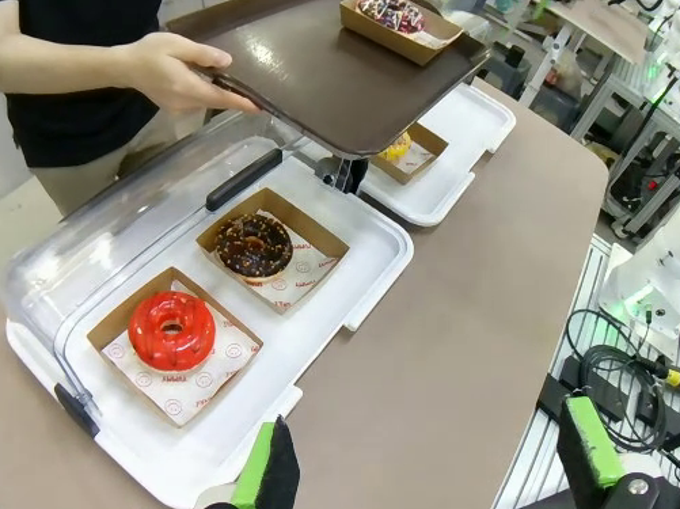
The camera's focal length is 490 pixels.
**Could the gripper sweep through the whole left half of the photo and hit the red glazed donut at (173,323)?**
yes

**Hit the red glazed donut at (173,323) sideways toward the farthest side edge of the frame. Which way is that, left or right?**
right

